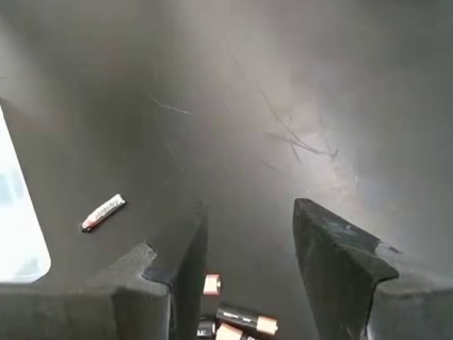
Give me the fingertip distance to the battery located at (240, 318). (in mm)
172 mm away.

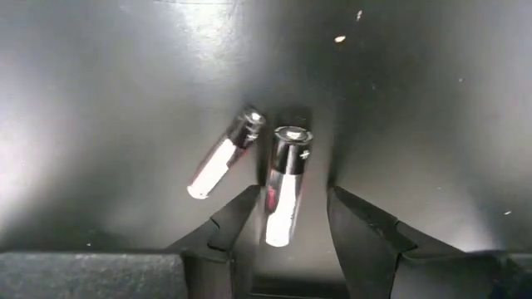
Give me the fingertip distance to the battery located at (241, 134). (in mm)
34 mm away.

